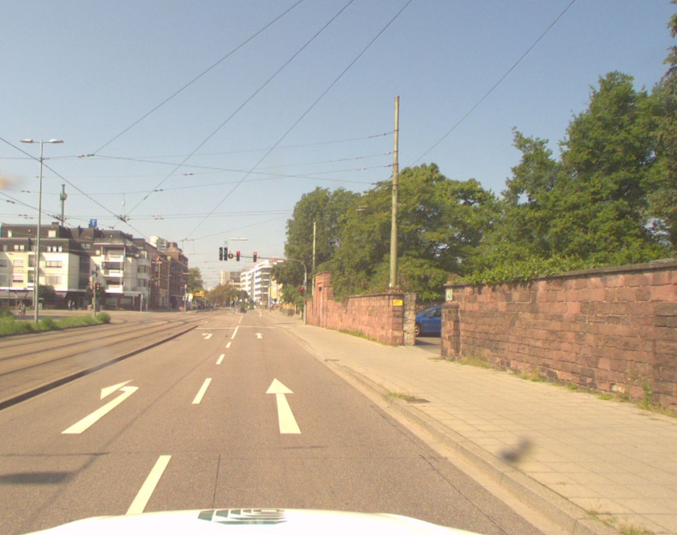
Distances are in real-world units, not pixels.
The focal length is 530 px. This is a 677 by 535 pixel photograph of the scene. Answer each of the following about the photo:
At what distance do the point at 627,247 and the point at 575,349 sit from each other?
28863 mm

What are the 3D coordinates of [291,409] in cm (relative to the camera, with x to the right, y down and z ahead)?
(-77, 212, 791)

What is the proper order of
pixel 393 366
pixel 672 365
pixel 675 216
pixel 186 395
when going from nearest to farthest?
1. pixel 672 365
2. pixel 186 395
3. pixel 393 366
4. pixel 675 216

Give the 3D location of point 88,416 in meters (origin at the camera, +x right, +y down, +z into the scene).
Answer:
(-3.62, 2.10, 6.98)

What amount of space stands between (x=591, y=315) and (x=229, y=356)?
34.1 feet

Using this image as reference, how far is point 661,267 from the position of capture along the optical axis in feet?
26.3

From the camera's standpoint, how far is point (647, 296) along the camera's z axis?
27.6 feet

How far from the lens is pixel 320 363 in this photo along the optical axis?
14.6m

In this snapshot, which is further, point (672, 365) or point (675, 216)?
point (675, 216)

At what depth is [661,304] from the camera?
8069 mm

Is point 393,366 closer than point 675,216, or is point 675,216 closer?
point 393,366

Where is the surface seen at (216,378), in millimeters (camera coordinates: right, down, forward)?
(-2738, 2400, 11274)

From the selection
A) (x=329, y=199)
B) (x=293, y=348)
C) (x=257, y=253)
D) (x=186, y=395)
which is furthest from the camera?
(x=329, y=199)

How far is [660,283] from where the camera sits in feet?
26.8

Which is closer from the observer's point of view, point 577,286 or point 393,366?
point 577,286

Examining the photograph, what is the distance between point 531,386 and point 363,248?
115 feet

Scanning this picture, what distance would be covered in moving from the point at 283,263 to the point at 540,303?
44.7 meters

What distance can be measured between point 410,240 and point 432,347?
25.6m

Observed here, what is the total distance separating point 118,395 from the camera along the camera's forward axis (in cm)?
886

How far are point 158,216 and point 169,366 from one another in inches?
467

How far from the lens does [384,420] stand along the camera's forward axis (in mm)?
7369

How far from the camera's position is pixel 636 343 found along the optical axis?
8.54m

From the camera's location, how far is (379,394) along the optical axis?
8.98m
